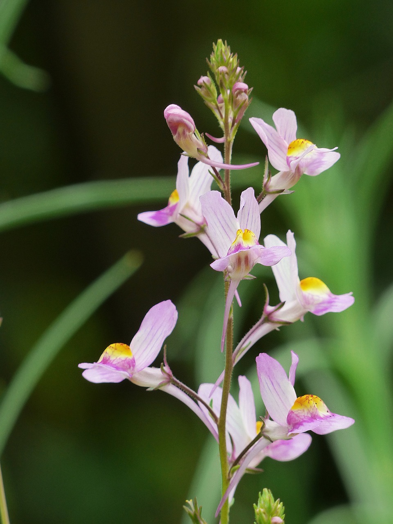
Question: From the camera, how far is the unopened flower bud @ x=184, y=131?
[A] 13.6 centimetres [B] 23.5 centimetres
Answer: A

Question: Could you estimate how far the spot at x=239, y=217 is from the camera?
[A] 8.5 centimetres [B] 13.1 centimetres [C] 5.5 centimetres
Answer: B

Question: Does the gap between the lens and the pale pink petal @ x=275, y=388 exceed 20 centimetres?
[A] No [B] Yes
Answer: A

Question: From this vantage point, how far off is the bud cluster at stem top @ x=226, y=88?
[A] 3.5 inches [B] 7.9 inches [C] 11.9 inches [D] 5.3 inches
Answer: D

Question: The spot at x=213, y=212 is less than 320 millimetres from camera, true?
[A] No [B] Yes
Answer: B

